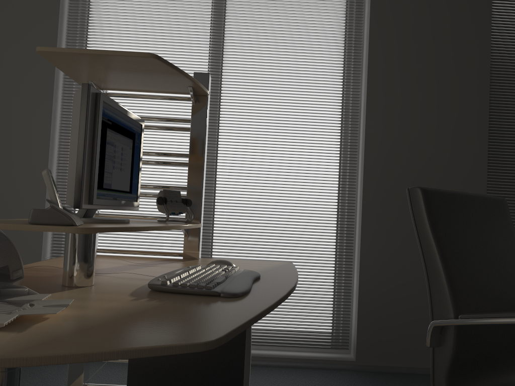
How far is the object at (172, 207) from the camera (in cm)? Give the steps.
Edge pixels: (156, 203), (192, 203)
Actual size ≈ 15.2 cm
Size in the image = 192 − 156 = 36 px
Focal length ≈ 450 px
Depth = focal length × actual size / size in the image = 450 × 15.2 / 36 = 190.0 cm
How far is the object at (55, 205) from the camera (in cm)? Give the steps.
Edge pixels: (49, 168), (49, 225)
Actual size ≈ 15.5 cm
Size in the image = 225 − 168 = 57 px
Depth = focal length × actual size / size in the image = 450 × 15.5 / 57 = 122.4 cm
